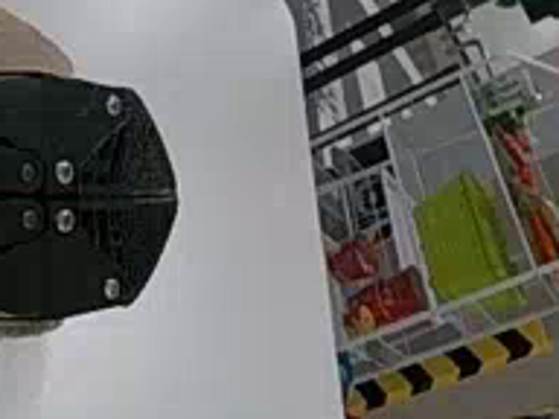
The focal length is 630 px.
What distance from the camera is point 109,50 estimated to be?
50.6 cm

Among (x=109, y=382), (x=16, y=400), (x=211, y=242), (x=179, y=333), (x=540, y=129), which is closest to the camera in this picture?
(x=16, y=400)

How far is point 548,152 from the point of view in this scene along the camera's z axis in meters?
2.355

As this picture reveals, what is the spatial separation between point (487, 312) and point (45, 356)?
144.6 cm

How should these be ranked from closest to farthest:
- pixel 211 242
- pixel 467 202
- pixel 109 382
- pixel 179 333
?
1. pixel 109 382
2. pixel 179 333
3. pixel 211 242
4. pixel 467 202

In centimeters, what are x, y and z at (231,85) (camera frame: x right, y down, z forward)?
(-4.7, -12.9, 66.9)

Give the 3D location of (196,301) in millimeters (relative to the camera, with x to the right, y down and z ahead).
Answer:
(-57, 65, 471)

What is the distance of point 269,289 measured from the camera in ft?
1.858

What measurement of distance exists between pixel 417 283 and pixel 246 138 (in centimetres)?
117.9

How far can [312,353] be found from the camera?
586 mm

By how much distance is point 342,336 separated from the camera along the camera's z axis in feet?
5.707

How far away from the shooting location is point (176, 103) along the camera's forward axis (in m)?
0.558

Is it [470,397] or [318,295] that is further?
[470,397]

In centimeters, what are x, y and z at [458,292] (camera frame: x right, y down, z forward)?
(45.5, 21.1, 156.3)

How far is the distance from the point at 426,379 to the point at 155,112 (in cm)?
196.9

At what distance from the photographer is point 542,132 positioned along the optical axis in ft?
7.555

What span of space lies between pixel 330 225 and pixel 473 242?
3.174ft

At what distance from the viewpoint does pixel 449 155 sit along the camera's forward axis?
6.765 feet

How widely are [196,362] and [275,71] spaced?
0.445 meters

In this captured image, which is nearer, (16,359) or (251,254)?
(16,359)

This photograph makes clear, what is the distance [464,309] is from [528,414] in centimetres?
136.4

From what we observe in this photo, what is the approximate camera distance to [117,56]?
1.681 ft

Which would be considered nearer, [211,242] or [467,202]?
[211,242]
